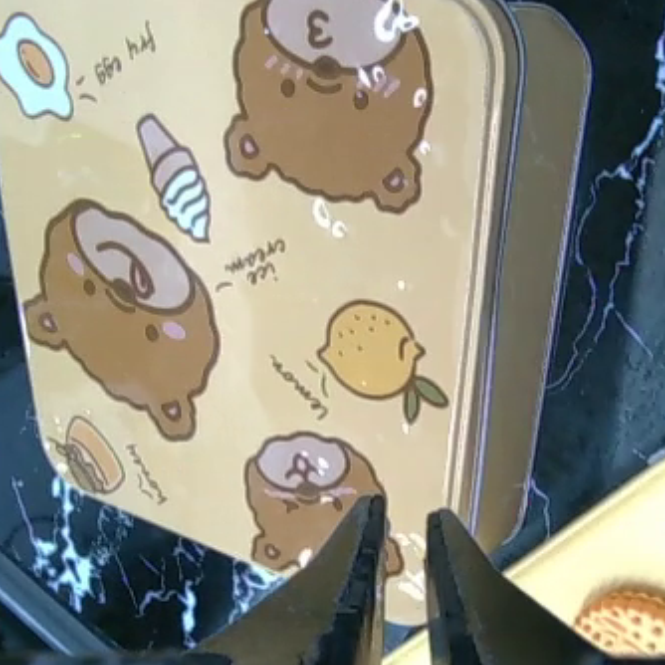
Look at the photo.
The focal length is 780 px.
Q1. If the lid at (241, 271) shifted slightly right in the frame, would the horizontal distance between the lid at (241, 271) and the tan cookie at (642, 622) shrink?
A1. Yes

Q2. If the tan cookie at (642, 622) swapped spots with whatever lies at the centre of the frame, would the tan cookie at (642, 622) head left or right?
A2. Left

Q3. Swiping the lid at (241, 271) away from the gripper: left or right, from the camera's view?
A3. Left

